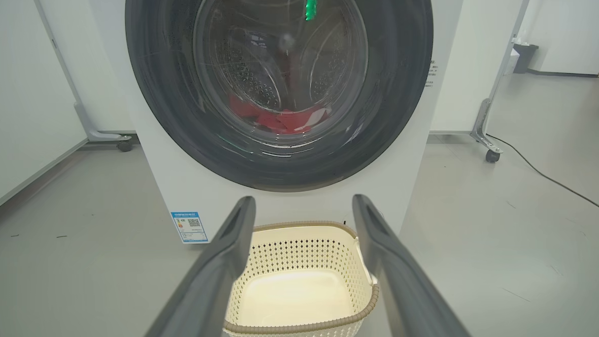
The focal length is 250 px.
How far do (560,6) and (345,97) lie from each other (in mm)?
3033

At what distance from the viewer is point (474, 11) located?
32.50 inches

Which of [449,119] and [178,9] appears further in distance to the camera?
[449,119]

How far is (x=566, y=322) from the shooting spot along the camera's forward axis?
44.8cm

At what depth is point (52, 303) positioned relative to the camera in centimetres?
51.5

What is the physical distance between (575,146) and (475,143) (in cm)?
47.9

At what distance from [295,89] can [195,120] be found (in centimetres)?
18.7

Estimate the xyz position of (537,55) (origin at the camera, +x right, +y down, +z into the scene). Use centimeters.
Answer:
(226.6, -107.9, 226.7)

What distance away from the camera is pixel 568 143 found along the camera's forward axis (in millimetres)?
1118

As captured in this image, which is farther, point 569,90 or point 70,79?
point 569,90

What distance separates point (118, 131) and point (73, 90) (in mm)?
214

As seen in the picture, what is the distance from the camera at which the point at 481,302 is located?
0.499 m

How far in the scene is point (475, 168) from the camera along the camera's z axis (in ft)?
3.089

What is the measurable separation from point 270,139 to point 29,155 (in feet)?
3.079

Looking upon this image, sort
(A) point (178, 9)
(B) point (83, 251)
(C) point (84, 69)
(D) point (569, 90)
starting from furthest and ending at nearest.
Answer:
1. (D) point (569, 90)
2. (C) point (84, 69)
3. (B) point (83, 251)
4. (A) point (178, 9)

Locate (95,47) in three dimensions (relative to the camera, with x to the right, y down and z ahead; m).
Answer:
(-0.737, -0.439, 0.876)

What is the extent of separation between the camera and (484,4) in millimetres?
809

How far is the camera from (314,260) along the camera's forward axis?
1.821 feet

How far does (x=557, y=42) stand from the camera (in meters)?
2.165

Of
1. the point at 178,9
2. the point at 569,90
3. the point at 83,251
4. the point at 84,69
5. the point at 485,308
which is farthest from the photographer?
the point at 569,90

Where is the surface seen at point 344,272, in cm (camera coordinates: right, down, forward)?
(9.9, 22.6, 53.2)

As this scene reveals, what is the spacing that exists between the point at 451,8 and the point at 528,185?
30.88 inches
